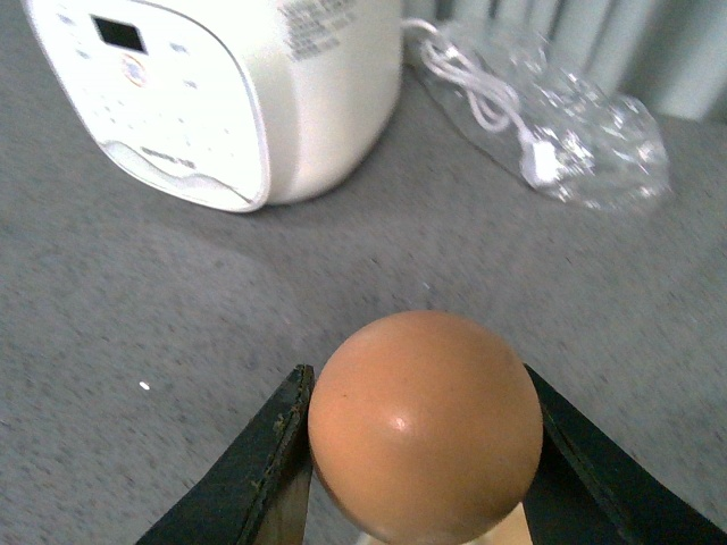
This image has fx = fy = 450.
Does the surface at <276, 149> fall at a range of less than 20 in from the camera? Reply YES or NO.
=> YES.
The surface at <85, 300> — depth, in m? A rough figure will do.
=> Approximately 0.30 m.
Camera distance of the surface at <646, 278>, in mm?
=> Approximately 310 mm.
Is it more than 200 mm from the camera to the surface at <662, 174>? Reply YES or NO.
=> YES.
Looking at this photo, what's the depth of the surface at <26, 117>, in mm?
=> Approximately 425 mm.
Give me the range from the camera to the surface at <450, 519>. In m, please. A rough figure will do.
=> Approximately 0.07 m.
